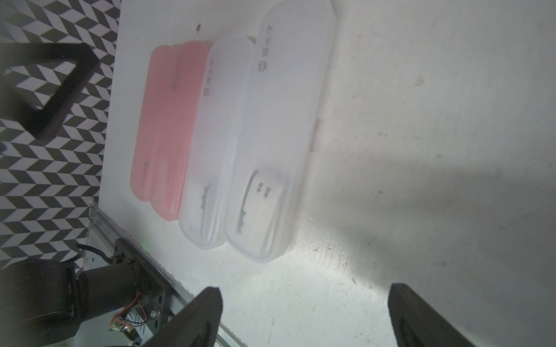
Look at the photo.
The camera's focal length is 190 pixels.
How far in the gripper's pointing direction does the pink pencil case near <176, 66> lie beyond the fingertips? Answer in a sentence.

The gripper's remaining advance to be level with the pink pencil case near <176, 66> is 23.5 centimeters.

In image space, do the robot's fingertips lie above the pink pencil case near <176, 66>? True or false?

False.

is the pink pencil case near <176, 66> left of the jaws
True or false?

true

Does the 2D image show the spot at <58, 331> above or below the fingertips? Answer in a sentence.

The spot at <58, 331> appears below the fingertips in the 2D image.

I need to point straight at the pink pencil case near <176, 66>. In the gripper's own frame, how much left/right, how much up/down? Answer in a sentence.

To center the pink pencil case near <176, 66> on the tool axis, the gripper moves 15.4 centimeters to the left and 9.6 centimeters up.

